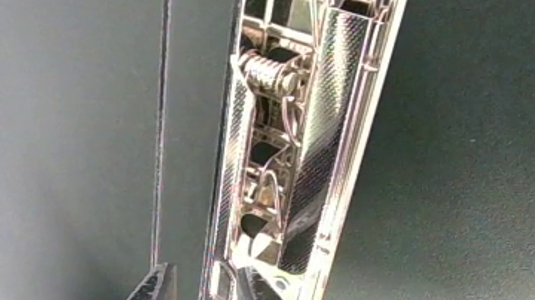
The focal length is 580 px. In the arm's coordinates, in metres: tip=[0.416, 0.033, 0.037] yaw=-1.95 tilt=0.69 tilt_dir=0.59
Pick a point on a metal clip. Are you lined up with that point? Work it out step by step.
Metal clip: pixel (315, 100)
Spot straight below the gripper: (240, 242)
Offset right in the image ~ 0.020 m
Offset up in the image ~ 0.045 m
Image right, in the arm's axes = (cos(yaw), sin(yaw)) = (cos(-1.95), sin(-1.95)) = (-0.370, -0.929)
Image up, in the arm's axes = (-sin(yaw), cos(yaw)) = (0.929, -0.370)
Move = offset right * image right + offset up * image up = 0.020 * (-0.370, -0.929) + 0.045 * (0.929, -0.370) = (0.034, -0.035) m
Goal = tip + move = (0.416, 0.033) + (0.034, -0.035) = (0.450, -0.002) m
Length of the move = sqrt(0.034**2 + (-0.035)**2) = 0.049 m
Lined up (within 0.02 m)? 0.049 >= 0.02, so no
